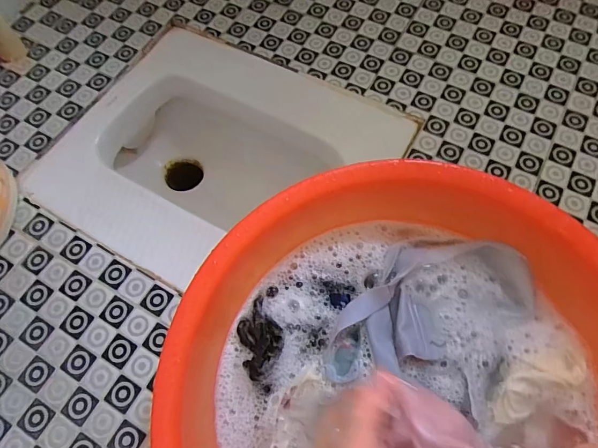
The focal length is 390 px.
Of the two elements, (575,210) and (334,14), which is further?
(334,14)

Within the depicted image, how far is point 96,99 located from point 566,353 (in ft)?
2.50

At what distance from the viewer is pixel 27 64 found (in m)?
0.70

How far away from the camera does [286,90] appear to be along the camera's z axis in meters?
0.65

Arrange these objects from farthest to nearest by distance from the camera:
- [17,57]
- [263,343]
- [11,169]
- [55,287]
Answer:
[17,57], [11,169], [55,287], [263,343]

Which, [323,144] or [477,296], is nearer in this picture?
[477,296]

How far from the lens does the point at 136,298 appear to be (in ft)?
1.66

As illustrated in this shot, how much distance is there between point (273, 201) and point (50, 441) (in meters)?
0.38

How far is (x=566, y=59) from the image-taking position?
0.65m

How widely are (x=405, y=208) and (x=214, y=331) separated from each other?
25.8 centimetres

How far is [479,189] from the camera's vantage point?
424mm

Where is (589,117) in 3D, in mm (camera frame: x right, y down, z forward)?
(447, -164, 601)

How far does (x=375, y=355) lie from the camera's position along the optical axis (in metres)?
0.41

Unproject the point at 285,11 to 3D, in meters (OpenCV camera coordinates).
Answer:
(-0.025, -0.402, 0.738)

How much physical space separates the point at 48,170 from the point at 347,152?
1.524 ft

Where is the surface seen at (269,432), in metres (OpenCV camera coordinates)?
(-0.029, 0.209, 0.391)

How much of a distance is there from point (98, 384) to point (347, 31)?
67.5 centimetres

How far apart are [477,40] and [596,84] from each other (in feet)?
0.65

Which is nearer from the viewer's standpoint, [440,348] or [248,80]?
[440,348]

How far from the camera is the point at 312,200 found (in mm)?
429

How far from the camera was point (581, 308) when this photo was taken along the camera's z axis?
1.329 ft

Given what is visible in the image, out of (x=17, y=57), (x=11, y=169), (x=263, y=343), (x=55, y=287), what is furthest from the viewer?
(x=17, y=57)

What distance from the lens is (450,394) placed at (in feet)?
1.32
